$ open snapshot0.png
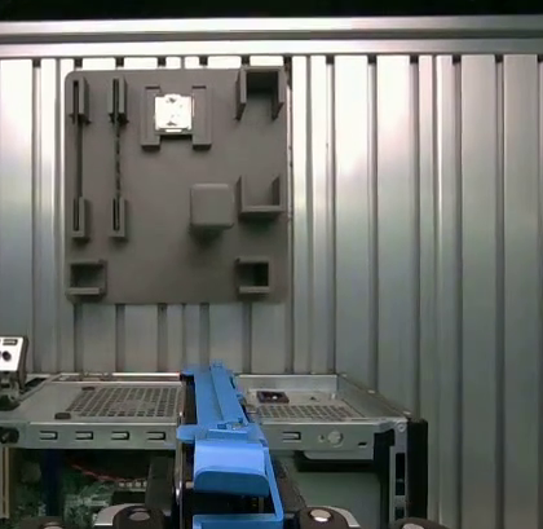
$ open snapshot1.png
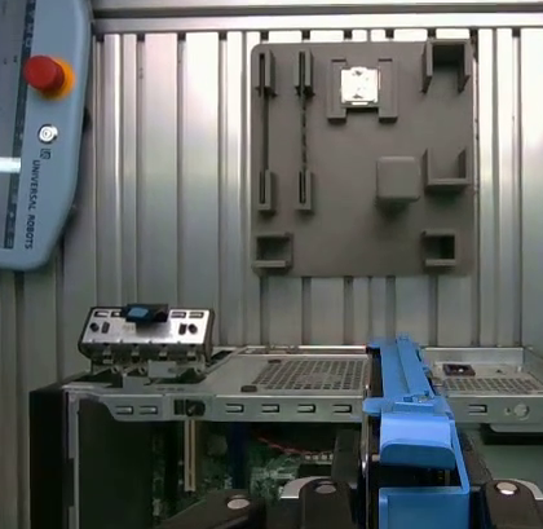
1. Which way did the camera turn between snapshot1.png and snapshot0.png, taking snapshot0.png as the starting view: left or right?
left
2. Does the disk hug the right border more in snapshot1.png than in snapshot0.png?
yes
